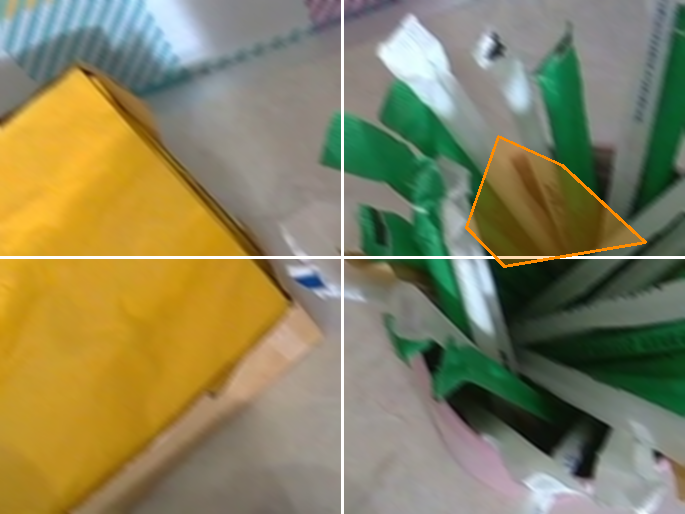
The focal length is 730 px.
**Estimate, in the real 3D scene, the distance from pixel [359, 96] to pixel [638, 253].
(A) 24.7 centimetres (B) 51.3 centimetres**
A

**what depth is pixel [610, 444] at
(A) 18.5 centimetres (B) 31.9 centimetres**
A

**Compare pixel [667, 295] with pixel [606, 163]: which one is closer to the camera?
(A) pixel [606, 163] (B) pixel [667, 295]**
B

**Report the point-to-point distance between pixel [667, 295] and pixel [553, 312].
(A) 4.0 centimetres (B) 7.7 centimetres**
B

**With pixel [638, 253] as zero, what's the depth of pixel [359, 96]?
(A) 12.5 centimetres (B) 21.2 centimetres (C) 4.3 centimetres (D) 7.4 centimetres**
B

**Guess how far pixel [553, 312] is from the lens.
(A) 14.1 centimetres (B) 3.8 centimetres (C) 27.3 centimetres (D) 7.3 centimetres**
C

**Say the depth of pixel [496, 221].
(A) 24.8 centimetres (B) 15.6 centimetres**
A

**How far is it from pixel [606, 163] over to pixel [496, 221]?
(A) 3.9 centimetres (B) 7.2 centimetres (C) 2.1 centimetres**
A

